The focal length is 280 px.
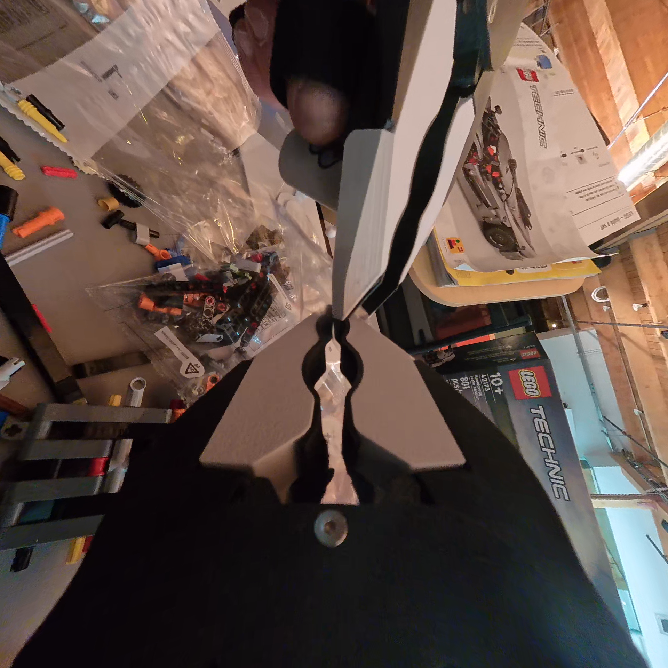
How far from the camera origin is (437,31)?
0.259ft

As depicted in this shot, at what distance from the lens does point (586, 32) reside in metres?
3.99

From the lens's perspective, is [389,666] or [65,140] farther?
[65,140]

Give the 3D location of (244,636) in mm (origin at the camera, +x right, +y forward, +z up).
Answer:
(-12, 38, -41)

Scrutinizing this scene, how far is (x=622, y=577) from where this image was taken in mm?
4667

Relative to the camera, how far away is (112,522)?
53mm

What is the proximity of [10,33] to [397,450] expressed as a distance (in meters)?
0.29

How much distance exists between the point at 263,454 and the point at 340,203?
0.08 metres

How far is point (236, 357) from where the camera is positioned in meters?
0.22

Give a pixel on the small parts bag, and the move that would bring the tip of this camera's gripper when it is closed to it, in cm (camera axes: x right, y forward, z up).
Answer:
(213, 307), offset (-8.6, 4.7, 0.4)

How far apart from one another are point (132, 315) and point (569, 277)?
39.8cm

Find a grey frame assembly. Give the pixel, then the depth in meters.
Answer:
[64, 488], 0.123 meters

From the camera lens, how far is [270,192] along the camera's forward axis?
35.8 cm

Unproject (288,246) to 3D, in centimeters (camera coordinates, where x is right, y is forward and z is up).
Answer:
(-5.3, 33.0, 10.3)

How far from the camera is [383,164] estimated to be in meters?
0.09

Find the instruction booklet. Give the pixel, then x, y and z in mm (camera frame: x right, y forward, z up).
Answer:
(524, 162), at (209, 308, 188)

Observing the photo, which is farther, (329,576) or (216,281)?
(216,281)

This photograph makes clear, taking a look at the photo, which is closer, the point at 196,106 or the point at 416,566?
the point at 416,566

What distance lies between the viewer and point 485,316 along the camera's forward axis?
140.1 centimetres

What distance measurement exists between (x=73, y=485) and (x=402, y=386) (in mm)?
152

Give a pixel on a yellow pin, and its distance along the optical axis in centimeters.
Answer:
(39, 119), 15.3 centimeters

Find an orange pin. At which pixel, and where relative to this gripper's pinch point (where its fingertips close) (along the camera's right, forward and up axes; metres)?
(38, 221), offset (-0.157, -0.005, 0.045)
